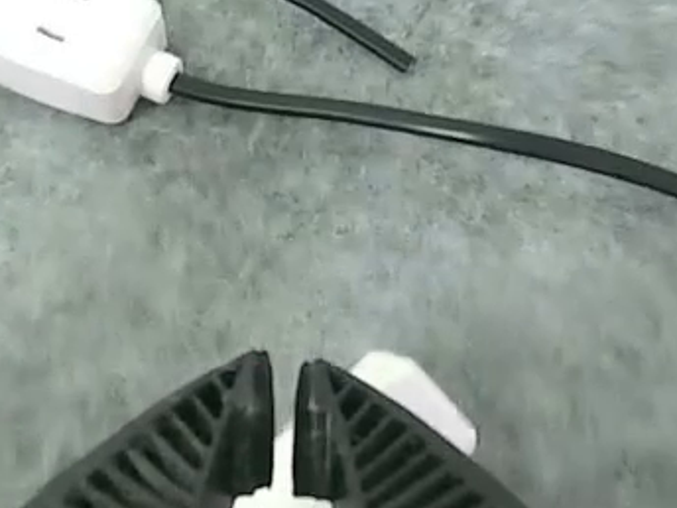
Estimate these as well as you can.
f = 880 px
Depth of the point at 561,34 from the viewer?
21.8 cm.
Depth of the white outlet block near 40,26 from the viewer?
19.5 cm.
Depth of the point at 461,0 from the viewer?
22.2 cm.
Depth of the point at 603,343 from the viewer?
19.0 cm.
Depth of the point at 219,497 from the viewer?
10.7 cm.
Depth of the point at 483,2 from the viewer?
22.2 cm.
